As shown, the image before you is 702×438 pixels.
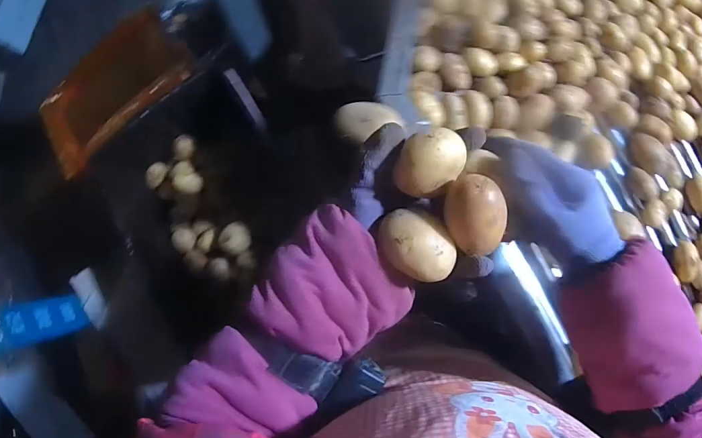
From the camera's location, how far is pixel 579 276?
0.254m

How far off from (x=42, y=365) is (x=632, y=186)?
1969mm

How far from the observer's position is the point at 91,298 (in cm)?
67.3

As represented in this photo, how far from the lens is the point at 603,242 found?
24.9cm

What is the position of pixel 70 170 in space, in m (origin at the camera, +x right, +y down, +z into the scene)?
(-0.512, -0.109, 0.629)

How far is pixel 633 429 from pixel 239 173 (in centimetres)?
78.4

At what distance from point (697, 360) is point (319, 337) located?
0.956ft

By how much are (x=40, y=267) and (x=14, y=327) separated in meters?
0.987

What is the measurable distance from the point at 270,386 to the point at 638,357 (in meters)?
0.261

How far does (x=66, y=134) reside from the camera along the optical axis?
2.189 ft

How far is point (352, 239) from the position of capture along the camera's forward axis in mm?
288

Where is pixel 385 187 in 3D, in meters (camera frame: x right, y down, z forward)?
(0.024, -0.023, 0.292)

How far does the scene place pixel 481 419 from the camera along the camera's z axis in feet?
0.656

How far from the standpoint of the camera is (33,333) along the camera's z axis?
1.590 ft

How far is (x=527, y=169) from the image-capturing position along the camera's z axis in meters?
0.272

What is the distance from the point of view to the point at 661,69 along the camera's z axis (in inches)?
16.82

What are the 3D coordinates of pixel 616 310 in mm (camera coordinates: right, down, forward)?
(174, 54, 226)
